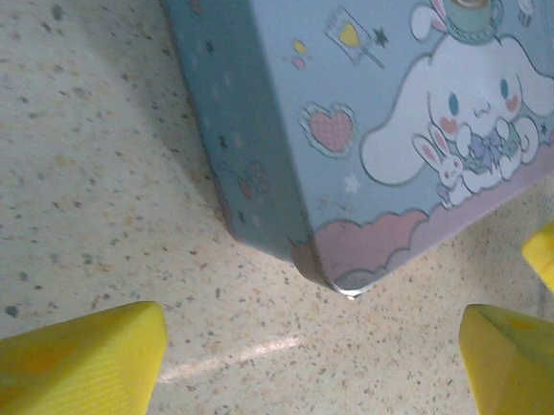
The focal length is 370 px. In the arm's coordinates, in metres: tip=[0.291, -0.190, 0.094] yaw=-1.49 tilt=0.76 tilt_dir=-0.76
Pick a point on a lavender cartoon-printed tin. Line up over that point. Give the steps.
Lavender cartoon-printed tin: at (381, 99)
Where the gripper would land: (202, 264)
Error right in the image ≈ 0.030 m
Error up in the image ≈ 0.061 m
Image right, in the arm's axes = (cos(yaw), sin(yaw)) = (cos(-1.49), sin(-1.49)) = (0.081, -0.997)
Image up, in the arm's axes = (-sin(yaw), cos(yaw)) = (0.997, 0.081)
Move = error right × image right + error up × image up = 0.030 × (0.081, -0.997) + 0.061 × (0.997, 0.081) = (0.063, -0.025) m
Target = tip + move = (0.291, -0.190) + (0.063, -0.025) = (0.354, -0.215) m
Distance to move = √(0.063² + (-0.025)²) = 0.068 m
Lined up already (within 0.02 m)? 0.068 ≥ 0.02, so no
